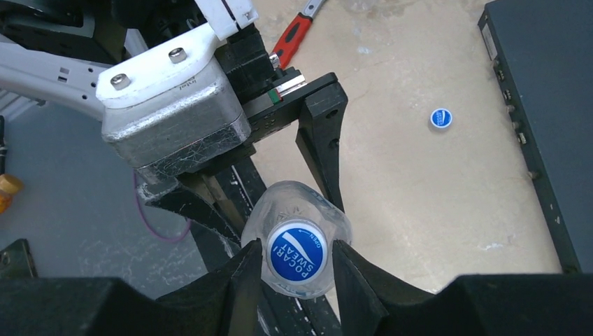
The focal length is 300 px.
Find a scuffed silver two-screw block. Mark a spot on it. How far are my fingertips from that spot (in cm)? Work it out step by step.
Where the fingertips would meet: at (297, 246), depth ≈ 14.6 cm
Scuffed silver two-screw block: at (168, 115), depth ≈ 9.1 cm
Forward = object depth - fingertip depth = 9.1 - 14.6 = -5.5 cm
Right of the fingertips ≈ -3.8 cm
Down from the fingertips ≈ -5.3 cm
Distance = sqrt(forward^2 + right^2 + down^2) = sqrt((-5.5)^2 + (-3.8)^2 + (-5.3)^2) = 8.5 cm
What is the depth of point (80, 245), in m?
0.558
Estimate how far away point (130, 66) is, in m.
0.103
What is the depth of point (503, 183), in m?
0.410
